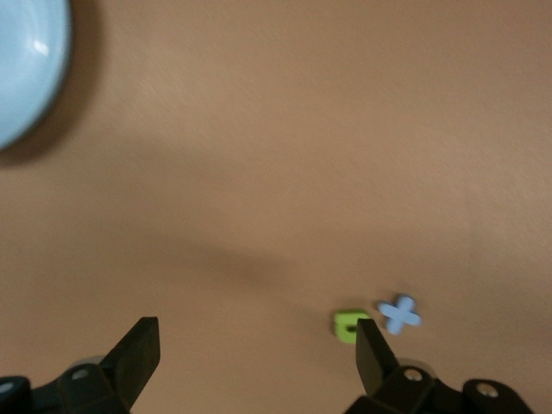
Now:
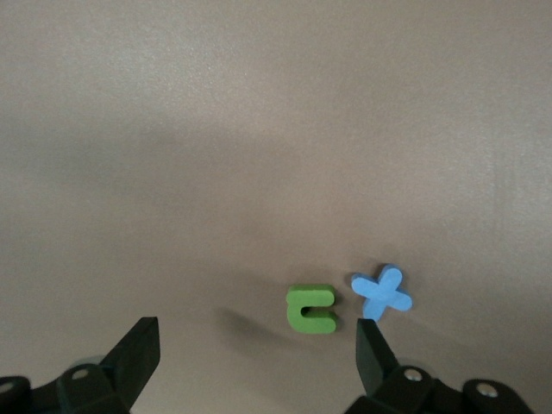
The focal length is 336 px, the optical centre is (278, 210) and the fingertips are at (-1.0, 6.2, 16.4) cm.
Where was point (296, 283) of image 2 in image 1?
[339, 309]
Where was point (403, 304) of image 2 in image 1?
[415, 321]
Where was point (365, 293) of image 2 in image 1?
[388, 314]
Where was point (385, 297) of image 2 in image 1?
[402, 317]
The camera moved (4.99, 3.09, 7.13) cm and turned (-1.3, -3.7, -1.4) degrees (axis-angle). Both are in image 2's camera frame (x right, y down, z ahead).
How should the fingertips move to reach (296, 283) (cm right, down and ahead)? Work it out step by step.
Match in image 1: (339, 309)
Lens distortion: small
Corrected for the turn = (339, 309) rotated by (1.3, 3.7, 1.4) degrees = (359, 304)
Parallax in x = 359 - 296 = 63 px
Pixels from centre = 359 - 278 = 81 px
Depth = (focal length · move right - pixels from centre · move ahead) / parallax = (336 · 4.99 - 81 · 7.13) / 63 = (1676.64 - 577.53) / 63 = 1099.11 / 63 = 17.4 cm
Right of the camera = (x - centre x) · depth / focal length = (296 - 278) · 17.4 / 336 = 0.9 cm
Down from the camera = (y - centre y) · depth / focal length = (283 - 210) · 17.4 / 336 = 3.8 cm
Offset = (right, down, depth) - fingertips = (0.9, 3.8, 17.4) - (-1.0, 6.2, 16.4) = (1.9, -2.4, 1.0) cm
Would the fingertips close on that exact spot? no
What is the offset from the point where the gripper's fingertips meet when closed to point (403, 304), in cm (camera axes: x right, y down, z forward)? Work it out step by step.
Match in image 1: (415, 321)
Lens distortion: small
Corrected for the turn = (415, 321) rotated by (1.3, 3.7, 1.4) degrees = (437, 319)
Parallax in x = 437 - 403 = 34 px
Pixels from centre = 437 - 278 = 159 px
Depth = (focal length · move right - pixels from centre · move ahead) / parallax = (336 · 4.99 - 159 · 7.13) / 34 = (1676.64 - 1133.67) / 34 = 542.97 / 34 = 16.0 cm
Right of the camera = (x - centre x) · depth / focal length = (403 - 278) · 16.0 / 336 = 6.0 cm
Down from the camera = (y - centre y) · depth / focal length = (304 - 210) · 16.0 / 336 = 4.5 cm
Offset = (right, down, depth) - fingertips = (6.0, 4.5, 16.0) - (-1.0, 6.2, 16.4) = (7.0, -1.7, -0.4) cm
Would the fingertips close on that exact spot? no
